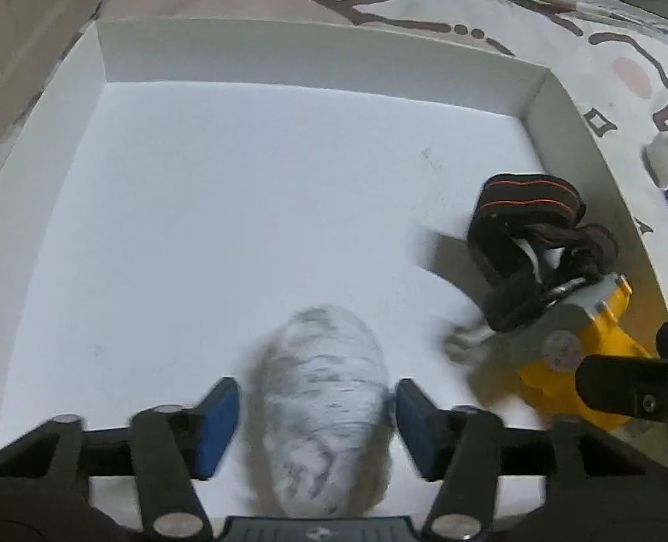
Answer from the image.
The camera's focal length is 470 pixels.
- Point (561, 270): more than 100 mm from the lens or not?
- Yes
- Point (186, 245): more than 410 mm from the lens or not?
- No
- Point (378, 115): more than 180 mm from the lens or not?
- Yes
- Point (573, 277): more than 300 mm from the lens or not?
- No
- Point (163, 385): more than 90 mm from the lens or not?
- Yes
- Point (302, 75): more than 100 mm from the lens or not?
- Yes
